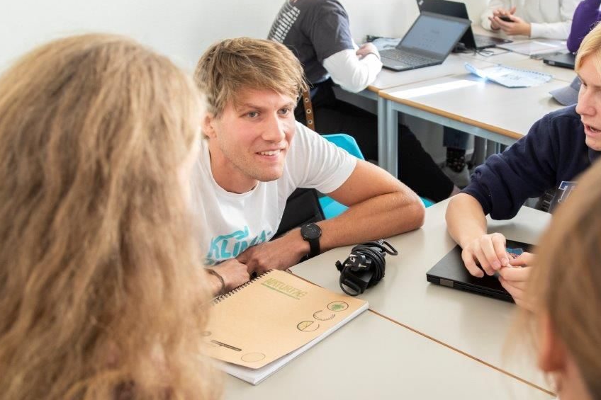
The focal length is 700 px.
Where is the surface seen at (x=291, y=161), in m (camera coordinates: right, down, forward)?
(-0.02, -0.10, 1.78)

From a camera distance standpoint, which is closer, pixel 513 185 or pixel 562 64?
pixel 513 185

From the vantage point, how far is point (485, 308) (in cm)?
135

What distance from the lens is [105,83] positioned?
72cm

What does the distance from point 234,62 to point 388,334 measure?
0.73 m

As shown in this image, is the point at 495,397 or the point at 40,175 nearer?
the point at 40,175

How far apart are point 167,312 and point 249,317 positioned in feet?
2.00

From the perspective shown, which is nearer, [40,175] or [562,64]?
[40,175]

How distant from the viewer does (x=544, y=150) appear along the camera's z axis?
5.66ft

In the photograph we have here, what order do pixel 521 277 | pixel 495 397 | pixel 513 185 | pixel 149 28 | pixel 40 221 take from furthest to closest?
pixel 149 28, pixel 513 185, pixel 521 277, pixel 495 397, pixel 40 221

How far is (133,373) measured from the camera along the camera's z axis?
0.72m

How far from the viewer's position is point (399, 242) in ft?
5.47

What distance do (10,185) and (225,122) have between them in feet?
3.21

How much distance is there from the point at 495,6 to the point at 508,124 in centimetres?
195

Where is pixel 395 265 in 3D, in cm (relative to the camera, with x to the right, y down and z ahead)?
(21, 15, 154)

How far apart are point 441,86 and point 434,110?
34 centimetres

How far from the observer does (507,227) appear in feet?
5.60

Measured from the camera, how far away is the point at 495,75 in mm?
2949

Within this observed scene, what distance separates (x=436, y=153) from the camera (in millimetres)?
4241

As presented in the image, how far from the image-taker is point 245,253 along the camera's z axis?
5.51 ft

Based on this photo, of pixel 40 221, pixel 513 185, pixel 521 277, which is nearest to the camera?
pixel 40 221

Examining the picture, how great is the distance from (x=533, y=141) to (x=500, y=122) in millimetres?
676

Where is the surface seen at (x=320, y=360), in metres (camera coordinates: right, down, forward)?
(0.04, 0.28, 1.22)
